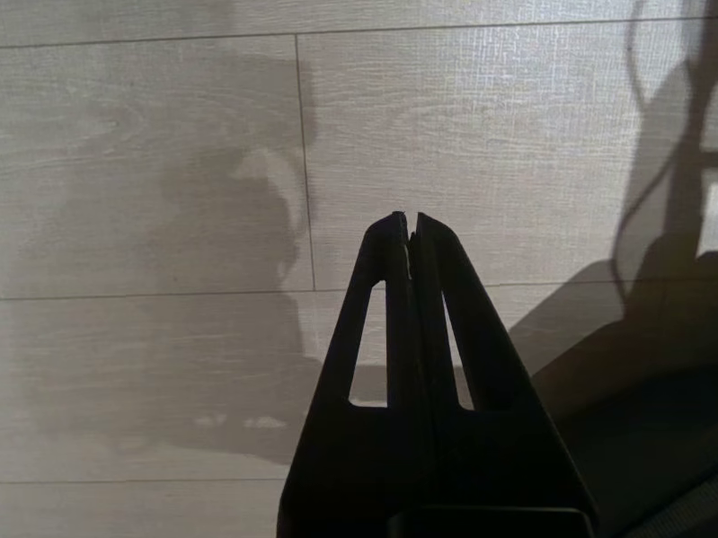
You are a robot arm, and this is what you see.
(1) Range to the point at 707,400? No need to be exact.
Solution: From the lens, the point at 707,400 is about 46 centimetres away.
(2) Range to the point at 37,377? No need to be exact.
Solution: From the lens, the point at 37,377 is about 51 centimetres away.
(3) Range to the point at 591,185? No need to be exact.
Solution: From the lens, the point at 591,185 is about 43 centimetres away.
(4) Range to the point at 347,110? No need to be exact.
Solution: From the lens, the point at 347,110 is about 42 centimetres away.
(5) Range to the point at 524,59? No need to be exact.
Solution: From the lens, the point at 524,59 is about 40 centimetres away.
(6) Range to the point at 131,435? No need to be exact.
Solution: From the lens, the point at 131,435 is about 54 centimetres away.
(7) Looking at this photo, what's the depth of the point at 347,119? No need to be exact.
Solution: Seen from the camera, the point at 347,119 lies at a depth of 42 centimetres.
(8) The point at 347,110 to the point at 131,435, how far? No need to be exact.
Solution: From the point at 347,110 to the point at 131,435 it is 35 centimetres.
